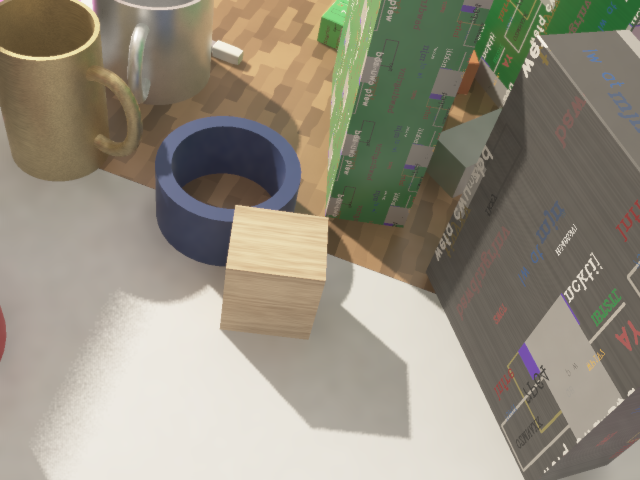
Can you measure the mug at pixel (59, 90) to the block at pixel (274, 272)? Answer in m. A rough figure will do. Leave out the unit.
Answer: 0.18
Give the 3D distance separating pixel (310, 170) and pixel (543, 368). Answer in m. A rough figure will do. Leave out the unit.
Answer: 0.24
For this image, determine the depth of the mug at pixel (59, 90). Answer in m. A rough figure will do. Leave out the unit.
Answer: 0.45
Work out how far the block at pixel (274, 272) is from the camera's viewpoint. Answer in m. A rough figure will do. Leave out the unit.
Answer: 0.41
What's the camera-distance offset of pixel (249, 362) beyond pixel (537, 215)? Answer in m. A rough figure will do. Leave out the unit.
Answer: 0.07
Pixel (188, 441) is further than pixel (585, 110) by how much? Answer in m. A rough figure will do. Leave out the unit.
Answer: 0.08
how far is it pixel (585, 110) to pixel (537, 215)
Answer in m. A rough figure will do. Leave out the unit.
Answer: 0.07
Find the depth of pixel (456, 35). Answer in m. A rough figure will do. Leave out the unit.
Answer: 0.40
